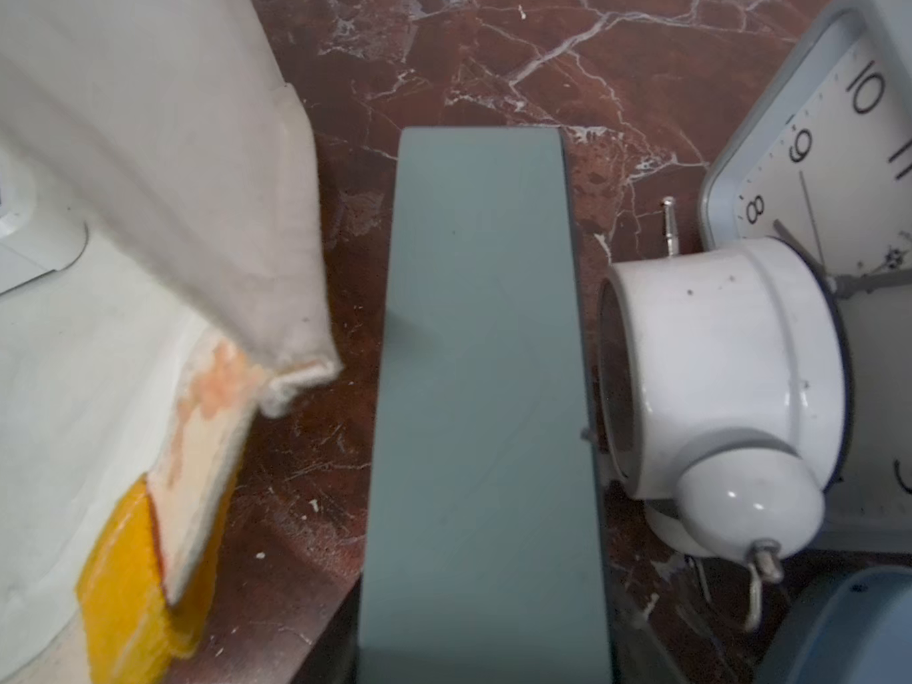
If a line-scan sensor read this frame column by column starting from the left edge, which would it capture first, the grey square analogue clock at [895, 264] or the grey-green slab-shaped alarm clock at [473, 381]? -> The grey-green slab-shaped alarm clock
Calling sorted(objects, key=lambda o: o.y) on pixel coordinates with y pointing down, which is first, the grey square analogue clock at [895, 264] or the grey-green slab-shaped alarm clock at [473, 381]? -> The grey square analogue clock
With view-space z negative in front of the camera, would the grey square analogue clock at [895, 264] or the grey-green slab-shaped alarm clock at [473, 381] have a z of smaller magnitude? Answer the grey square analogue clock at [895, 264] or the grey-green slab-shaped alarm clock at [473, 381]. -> The grey-green slab-shaped alarm clock
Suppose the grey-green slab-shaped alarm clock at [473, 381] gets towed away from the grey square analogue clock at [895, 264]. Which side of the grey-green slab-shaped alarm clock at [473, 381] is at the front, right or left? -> Left
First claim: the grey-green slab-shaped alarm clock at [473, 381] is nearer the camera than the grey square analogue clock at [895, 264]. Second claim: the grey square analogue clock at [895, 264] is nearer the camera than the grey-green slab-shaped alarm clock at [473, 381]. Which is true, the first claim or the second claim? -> The first claim
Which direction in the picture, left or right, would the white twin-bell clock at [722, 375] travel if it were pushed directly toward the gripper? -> Left
